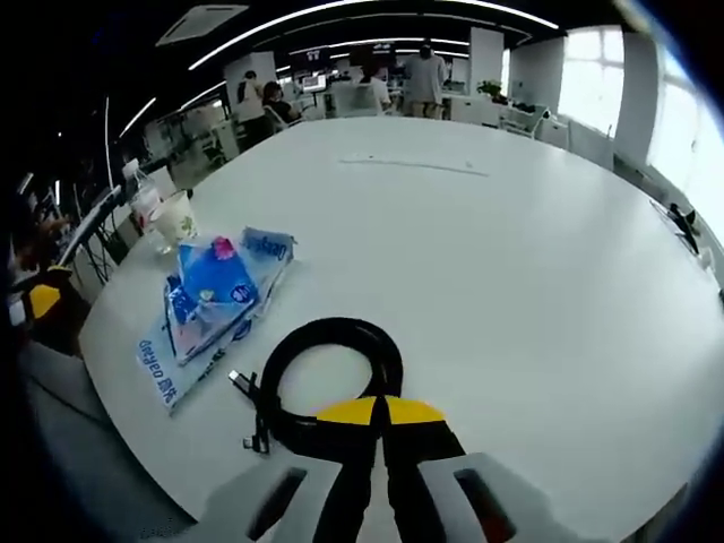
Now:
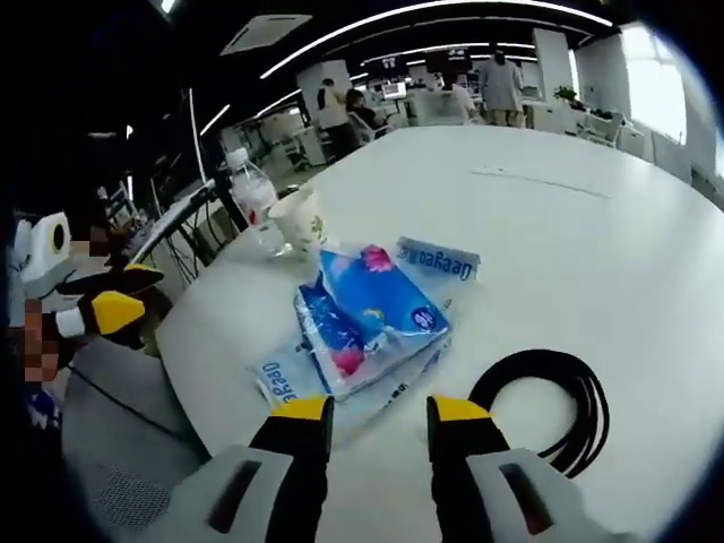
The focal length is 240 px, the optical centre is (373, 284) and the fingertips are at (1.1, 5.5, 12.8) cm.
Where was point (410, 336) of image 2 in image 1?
[220, 307]
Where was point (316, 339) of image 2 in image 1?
[172, 319]
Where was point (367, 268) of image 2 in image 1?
[215, 257]
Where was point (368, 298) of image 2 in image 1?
[206, 280]
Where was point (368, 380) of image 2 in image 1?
[198, 347]
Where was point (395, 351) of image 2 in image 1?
[215, 322]
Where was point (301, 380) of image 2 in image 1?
[162, 352]
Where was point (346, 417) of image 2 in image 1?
[185, 378]
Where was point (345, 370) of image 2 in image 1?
[185, 341]
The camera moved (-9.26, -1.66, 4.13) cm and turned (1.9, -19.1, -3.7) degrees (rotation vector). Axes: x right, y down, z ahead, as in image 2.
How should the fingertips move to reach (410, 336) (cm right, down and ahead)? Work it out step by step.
Match in image 1: (220, 307)
Lens distortion: too large to triangulate
Depth ~ 16.1 cm
Right of the camera = (x - centre x) * depth / focal length = (410 - 373) * 16.1 / 240 = 2.5 cm
Down from the camera = (y - centre y) * depth / focal length = (336 - 284) * 16.1 / 240 = 3.5 cm
Offset = (right, down, depth) - fingertips = (2.5, 3.5, 16.1) - (1.1, 5.5, 12.8) = (1.4, -2.0, 3.3) cm
Between the fingers? no
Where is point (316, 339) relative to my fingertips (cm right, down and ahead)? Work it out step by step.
Match in image 1: (172, 319)
Lens distortion: too large to triangulate
Depth ~ 20.0 cm
Right of the camera ~ -5.0 cm
Down from the camera ~ 4.9 cm
Offset = (right, down, depth) - fingertips = (-5.0, 4.9, 20.0) - (1.1, 5.5, 12.8) = (-6.1, -0.6, 7.2) cm
Between the fingers? no
